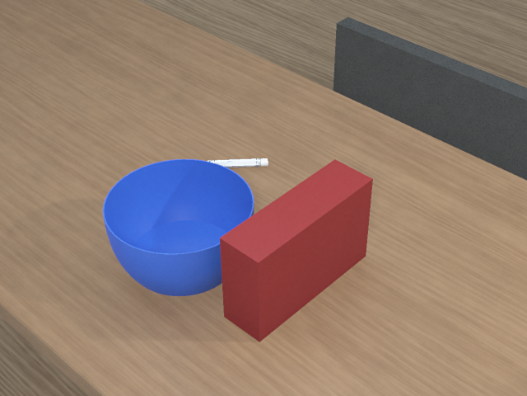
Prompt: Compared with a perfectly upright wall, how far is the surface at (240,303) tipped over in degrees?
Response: 0°

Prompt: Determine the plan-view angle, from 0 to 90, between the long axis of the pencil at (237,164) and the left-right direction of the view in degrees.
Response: 3°

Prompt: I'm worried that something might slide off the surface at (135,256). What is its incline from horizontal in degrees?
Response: 88°

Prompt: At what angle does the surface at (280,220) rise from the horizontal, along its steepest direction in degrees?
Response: 0°

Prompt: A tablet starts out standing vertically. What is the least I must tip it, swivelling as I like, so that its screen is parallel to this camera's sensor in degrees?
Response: 39°

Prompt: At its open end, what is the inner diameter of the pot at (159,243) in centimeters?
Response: 17.0 cm

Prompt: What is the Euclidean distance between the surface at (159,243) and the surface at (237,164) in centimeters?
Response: 18.2 cm

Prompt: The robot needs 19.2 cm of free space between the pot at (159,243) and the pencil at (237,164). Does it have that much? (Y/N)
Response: N

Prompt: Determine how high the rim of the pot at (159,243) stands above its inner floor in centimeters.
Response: 8.1 cm

